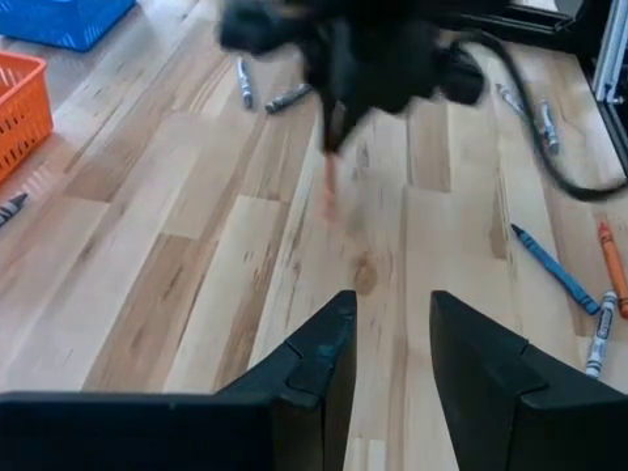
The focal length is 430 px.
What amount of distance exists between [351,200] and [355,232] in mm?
33

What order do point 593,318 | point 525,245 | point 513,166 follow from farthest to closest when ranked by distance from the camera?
point 513,166 > point 525,245 > point 593,318

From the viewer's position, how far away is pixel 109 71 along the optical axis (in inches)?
17.27

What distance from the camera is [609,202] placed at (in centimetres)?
36.8

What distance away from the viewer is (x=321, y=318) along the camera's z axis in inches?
3.38

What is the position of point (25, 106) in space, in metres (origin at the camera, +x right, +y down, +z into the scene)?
(-0.213, -0.096, 0.337)

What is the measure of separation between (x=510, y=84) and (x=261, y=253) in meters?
0.369

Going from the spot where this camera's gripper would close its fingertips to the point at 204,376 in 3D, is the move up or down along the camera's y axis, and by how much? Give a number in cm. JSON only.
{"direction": "down", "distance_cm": 6.4}

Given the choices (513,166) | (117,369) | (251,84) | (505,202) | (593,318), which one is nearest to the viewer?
(117,369)

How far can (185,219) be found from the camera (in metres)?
0.331

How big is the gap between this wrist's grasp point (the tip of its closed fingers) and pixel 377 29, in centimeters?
17.8

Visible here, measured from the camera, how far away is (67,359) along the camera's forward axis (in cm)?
26.3

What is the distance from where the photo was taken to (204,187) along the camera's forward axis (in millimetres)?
351

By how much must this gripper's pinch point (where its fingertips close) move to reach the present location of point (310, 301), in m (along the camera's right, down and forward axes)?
(-0.023, 0.025, 0.186)

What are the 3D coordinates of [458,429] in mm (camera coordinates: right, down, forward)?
(28, 38, 80)

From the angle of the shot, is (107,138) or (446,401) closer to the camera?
(446,401)

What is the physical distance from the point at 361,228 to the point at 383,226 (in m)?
0.018

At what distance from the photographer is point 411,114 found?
429 mm

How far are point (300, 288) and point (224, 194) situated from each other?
106 mm

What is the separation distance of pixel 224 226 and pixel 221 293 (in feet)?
0.189

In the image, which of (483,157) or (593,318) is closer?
(593,318)

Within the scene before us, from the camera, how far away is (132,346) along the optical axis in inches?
10.60

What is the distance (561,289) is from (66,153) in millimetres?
410

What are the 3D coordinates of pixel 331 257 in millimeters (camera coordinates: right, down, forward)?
(14, 16, 317)

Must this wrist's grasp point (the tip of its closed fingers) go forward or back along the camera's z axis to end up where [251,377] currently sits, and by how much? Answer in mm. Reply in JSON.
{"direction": "back", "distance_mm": 44}

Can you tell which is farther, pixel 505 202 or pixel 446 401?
pixel 505 202

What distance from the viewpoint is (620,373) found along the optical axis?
0.877ft
